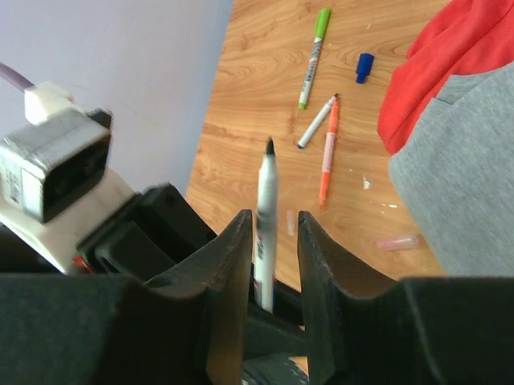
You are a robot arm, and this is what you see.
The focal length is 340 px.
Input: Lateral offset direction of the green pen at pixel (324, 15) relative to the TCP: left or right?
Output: right
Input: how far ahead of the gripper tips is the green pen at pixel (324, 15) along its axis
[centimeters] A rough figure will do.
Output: around 38 cm
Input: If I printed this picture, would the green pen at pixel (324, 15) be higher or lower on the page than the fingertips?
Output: higher
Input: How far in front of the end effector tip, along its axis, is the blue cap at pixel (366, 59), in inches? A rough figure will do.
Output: around 10 in
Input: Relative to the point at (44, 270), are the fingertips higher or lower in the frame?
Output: higher
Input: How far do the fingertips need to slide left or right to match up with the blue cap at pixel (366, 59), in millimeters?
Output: right by 107 mm
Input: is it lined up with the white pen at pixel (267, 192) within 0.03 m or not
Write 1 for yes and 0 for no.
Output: 1
